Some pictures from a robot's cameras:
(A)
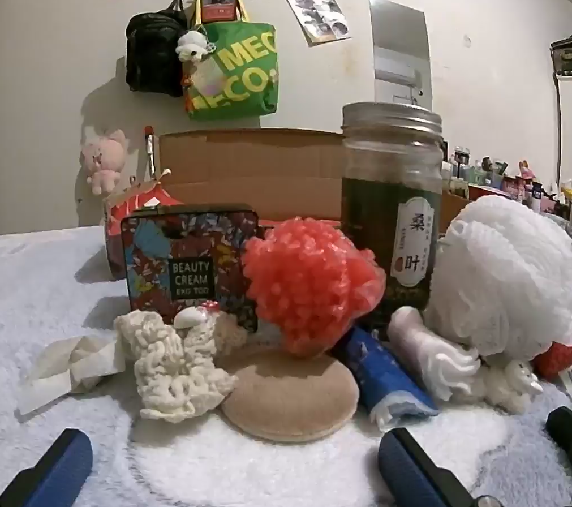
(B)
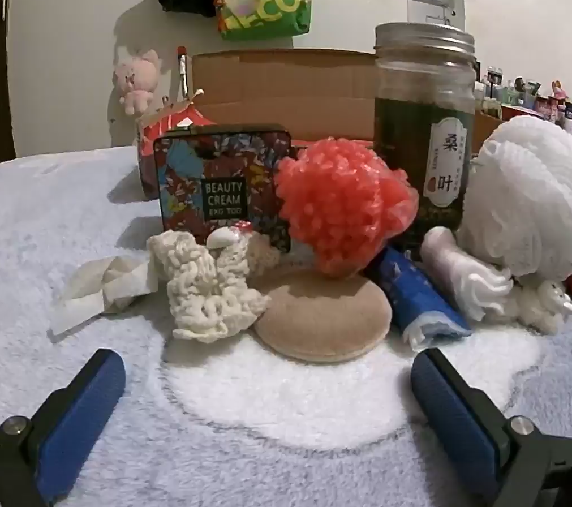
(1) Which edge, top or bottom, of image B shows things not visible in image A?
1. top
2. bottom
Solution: 2. bottom
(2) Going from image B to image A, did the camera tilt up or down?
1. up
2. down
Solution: 1. up
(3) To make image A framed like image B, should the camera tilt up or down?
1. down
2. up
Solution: 1. down
